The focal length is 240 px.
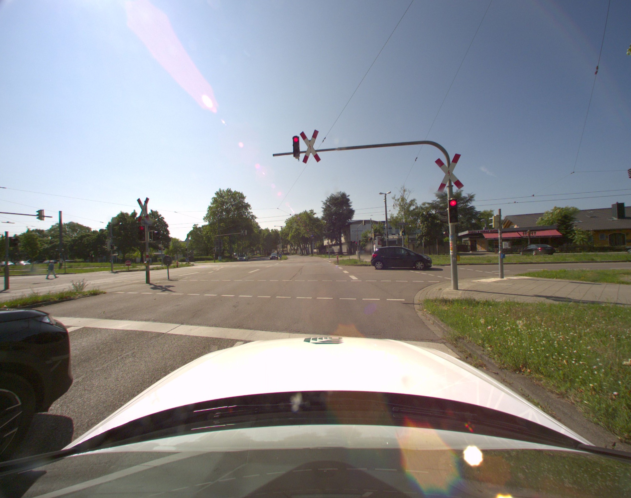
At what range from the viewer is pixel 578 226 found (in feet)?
129

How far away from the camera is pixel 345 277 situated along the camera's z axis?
41.0 feet

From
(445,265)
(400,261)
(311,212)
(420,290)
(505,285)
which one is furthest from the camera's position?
(311,212)

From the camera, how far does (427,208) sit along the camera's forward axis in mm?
45092

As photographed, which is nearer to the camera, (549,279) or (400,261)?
(549,279)

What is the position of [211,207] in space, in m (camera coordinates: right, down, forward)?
(-26.67, -9.72, 58.27)

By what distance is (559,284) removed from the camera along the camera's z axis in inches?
344

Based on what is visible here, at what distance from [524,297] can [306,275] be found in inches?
386

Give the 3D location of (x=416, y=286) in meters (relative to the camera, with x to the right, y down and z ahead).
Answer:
(3.76, 1.50, 9.20)

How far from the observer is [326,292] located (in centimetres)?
834

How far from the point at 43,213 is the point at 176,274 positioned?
44.6ft

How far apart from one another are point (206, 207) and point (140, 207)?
5013 centimetres

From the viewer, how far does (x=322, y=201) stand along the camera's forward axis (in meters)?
69.5

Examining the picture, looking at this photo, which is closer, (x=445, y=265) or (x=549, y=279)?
(x=549, y=279)

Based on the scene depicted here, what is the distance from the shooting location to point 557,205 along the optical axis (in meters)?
38.1

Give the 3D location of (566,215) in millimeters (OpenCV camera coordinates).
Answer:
(38182, -4982, 36569)

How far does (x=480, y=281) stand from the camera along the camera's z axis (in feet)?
33.3

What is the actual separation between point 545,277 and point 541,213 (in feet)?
166

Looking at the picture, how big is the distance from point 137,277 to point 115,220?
46.3m

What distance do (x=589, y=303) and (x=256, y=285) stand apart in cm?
1016

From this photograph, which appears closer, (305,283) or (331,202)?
(305,283)

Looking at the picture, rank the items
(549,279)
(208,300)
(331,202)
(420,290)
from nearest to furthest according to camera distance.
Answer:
(208,300) → (420,290) → (549,279) → (331,202)

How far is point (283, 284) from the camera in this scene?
10.7 metres
